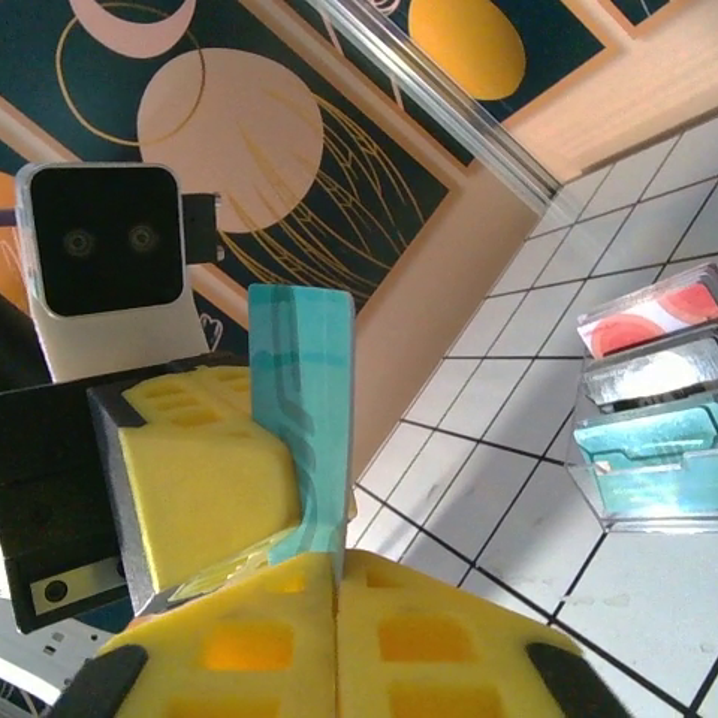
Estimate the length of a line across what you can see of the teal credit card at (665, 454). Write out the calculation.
Physical size ≈ 6.3 cm
Opposite edges: (655, 406), (679, 515)
Size in pixels = √((679 - 655)² + (515 - 406)²) = 112 px
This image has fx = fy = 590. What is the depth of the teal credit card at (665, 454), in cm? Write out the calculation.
Distance = focal length · physical size / size in pixels = 590 · 6.3 / 112 = 33.2 cm
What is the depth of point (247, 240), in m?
0.81
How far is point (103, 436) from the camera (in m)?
0.15
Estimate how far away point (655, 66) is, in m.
0.62
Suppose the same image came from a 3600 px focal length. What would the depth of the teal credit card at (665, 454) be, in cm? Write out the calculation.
Distance = focal length · physical size / size in pixels = 3600 · 6.3 / 112 = 202.5 cm
